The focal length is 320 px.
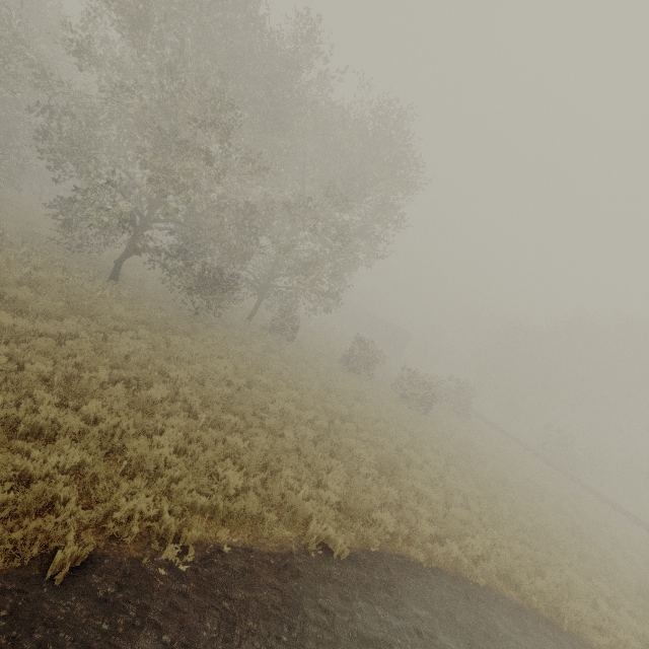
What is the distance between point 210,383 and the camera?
11.3 meters

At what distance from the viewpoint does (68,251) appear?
1945 cm

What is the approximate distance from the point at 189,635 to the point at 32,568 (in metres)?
2.25

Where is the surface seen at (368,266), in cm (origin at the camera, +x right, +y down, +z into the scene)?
(374, -494, 2752)

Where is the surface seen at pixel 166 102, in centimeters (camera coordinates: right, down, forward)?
(-711, -999, 1462)

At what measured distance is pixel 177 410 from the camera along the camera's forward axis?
28.9 feet

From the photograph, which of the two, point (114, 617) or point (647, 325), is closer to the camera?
point (114, 617)

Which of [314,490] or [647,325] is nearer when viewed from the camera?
[314,490]

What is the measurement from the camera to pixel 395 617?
629 centimetres

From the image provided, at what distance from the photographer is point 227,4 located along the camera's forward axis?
14.0m

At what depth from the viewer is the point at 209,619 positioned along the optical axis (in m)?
4.72

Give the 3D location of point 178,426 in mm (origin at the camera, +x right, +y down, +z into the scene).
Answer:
(-3703, 2593, 8258)

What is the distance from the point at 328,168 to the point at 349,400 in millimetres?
15978

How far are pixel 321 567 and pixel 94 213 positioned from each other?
1639 cm

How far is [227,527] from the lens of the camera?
20.9 feet

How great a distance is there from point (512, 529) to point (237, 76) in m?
23.9

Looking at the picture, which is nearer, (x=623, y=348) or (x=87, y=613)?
(x=87, y=613)

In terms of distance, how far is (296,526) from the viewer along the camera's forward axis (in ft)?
23.9

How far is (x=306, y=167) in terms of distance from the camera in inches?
904

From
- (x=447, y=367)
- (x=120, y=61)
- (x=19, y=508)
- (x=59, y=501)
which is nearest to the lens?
(x=19, y=508)

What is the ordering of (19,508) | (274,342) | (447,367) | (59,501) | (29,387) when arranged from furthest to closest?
(447,367)
(274,342)
(29,387)
(59,501)
(19,508)
